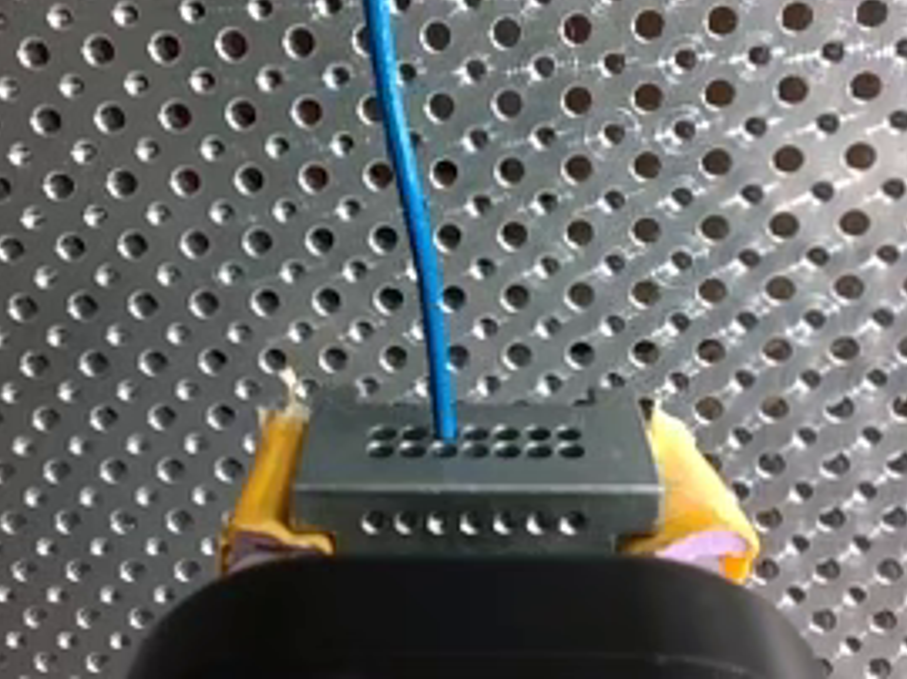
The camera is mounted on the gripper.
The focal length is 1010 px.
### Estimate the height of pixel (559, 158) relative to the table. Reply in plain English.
Its height is 0.0 centimetres.

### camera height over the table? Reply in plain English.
The camera is at 29.8 centimetres.

